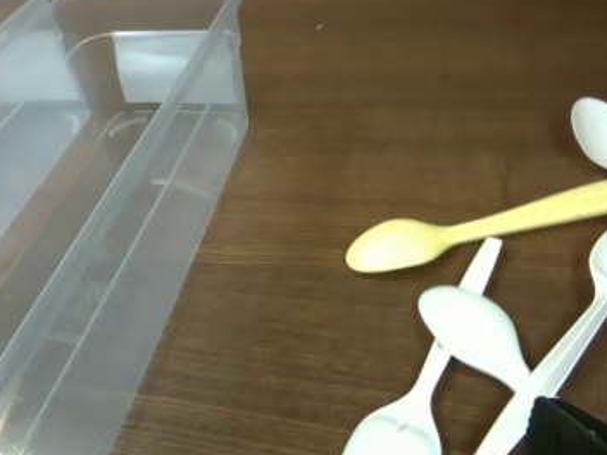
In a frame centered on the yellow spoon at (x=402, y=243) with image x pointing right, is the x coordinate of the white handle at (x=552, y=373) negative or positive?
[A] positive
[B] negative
A
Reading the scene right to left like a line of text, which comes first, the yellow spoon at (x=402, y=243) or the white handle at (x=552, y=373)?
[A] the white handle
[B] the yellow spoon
A
